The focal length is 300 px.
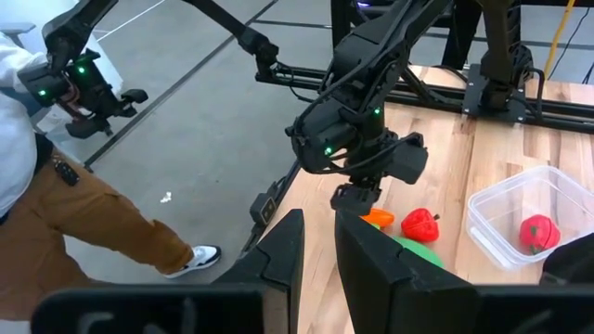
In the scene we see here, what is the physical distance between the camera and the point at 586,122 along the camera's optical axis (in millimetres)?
635

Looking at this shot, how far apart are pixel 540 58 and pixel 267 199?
9.209 ft

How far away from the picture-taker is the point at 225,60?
2917 mm

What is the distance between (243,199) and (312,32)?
2.182m

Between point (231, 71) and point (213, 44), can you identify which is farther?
point (213, 44)

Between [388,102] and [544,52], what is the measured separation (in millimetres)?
2476

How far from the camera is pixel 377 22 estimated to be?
13.43 inches

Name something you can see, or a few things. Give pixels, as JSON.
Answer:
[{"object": "person", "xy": [56, 167]}]

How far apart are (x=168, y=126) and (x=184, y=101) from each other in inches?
12.75

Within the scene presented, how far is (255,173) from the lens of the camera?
1.893 metres

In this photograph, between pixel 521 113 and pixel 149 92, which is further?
pixel 149 92

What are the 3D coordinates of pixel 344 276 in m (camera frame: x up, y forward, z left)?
(-0.033, 0.091, -0.015)

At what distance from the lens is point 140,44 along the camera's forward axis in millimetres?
3457

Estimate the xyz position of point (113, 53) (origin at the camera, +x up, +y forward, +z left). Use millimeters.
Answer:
(1330, 3376, 2073)

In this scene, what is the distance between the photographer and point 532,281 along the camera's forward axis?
18.15 inches

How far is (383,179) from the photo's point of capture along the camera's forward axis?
2.051ft

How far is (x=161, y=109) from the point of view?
2.517 m

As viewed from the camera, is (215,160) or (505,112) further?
(215,160)
